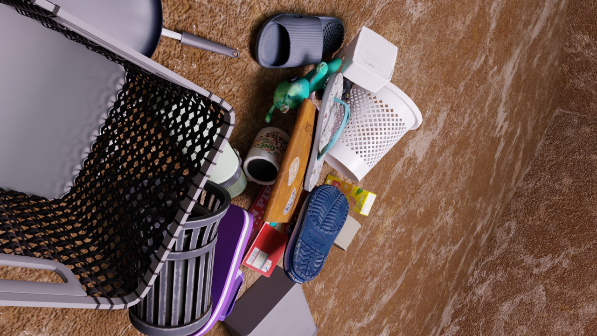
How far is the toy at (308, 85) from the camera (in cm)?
83.7
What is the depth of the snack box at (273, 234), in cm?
94.6
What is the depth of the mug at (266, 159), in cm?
84.6
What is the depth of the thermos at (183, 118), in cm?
73.4
